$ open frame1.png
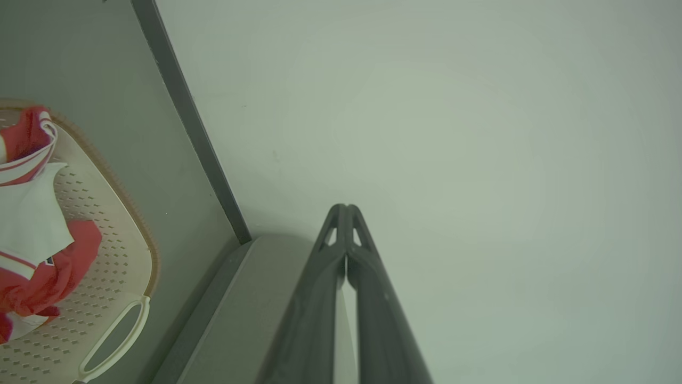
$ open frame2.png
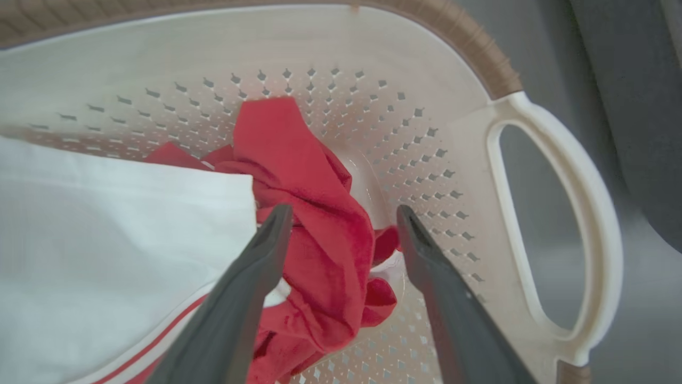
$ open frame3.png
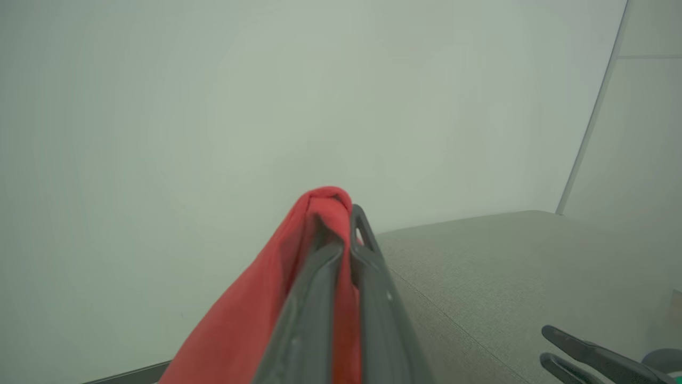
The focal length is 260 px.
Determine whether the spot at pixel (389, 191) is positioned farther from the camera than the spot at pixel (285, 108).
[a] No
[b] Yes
[b]
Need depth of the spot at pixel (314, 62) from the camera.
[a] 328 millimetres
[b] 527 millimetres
[b]
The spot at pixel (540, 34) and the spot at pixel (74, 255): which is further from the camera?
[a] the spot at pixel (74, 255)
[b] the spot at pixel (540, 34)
[b]
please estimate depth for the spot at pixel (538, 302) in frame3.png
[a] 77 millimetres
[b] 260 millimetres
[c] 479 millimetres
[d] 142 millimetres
[c]
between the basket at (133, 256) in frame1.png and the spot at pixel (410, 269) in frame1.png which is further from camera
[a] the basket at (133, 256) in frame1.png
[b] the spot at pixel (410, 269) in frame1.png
[b]
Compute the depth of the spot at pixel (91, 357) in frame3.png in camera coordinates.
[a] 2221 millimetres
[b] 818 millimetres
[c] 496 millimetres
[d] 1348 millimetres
[c]
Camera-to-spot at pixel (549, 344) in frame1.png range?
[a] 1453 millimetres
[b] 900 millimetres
[b]
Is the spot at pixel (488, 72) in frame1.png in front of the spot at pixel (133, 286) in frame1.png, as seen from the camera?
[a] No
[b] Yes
[a]
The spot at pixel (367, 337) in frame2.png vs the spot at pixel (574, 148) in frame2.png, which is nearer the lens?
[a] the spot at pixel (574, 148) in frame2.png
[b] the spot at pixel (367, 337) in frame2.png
[a]
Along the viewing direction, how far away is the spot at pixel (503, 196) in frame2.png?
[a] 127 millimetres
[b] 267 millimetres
[a]
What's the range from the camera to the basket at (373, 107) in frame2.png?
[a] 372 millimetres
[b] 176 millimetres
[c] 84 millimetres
[b]
